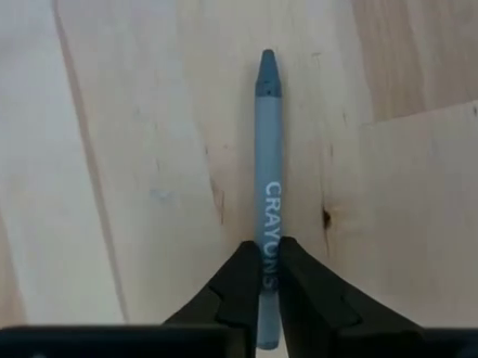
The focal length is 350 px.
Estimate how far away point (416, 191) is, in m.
0.09
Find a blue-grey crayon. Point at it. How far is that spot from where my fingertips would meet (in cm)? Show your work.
Where the fingertips would meet: at (271, 260), depth ≈ 11.0 cm
Blue-grey crayon: at (266, 184), depth ≈ 9.1 cm
Ahead = object depth - fingertip depth = 9.1 - 11.0 = -1.9 cm
Right of the fingertips ≈ -0.3 cm
Down from the fingertips ≈ -2.3 cm
Straight-line distance = √(ahead² + right² + down²) = √((-1.9)² + (-0.3)² + (-2.3)²) = 3.0 cm
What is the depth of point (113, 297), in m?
0.11
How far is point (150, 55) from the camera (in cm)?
9.6
